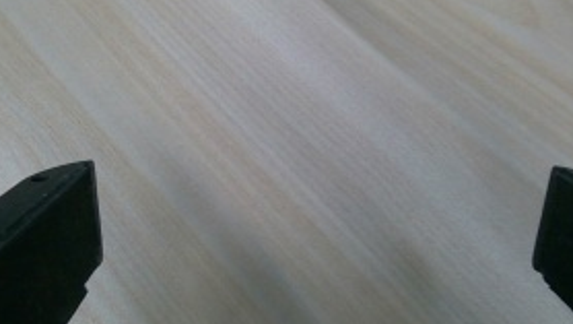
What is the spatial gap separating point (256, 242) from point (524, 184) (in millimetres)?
82

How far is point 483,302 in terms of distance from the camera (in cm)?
12.8

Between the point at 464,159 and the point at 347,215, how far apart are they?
0.041m

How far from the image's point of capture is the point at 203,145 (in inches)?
5.42

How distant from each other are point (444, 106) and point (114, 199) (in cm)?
10.6

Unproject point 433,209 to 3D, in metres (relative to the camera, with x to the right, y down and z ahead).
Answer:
(0.043, 0.014, 0.135)

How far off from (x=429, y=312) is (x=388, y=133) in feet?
0.174

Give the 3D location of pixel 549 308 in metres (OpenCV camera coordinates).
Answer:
(0.073, 0.041, 0.128)

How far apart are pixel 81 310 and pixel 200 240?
38 millimetres

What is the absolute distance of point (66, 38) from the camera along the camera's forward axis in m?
0.147

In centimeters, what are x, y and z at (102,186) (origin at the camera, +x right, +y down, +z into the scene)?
(-5.6, 0.7, 13.3)

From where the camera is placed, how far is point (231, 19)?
0.493ft

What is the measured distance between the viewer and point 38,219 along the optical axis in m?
0.065

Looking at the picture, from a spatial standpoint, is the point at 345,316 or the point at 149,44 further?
the point at 149,44

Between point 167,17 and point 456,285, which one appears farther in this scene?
point 167,17

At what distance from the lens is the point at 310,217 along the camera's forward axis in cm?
13.3

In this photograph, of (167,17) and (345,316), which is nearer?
(345,316)

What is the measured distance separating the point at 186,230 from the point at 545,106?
11.9cm

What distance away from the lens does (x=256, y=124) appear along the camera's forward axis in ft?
0.460

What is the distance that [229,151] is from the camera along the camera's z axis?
13.7 centimetres

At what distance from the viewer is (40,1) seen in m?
0.150
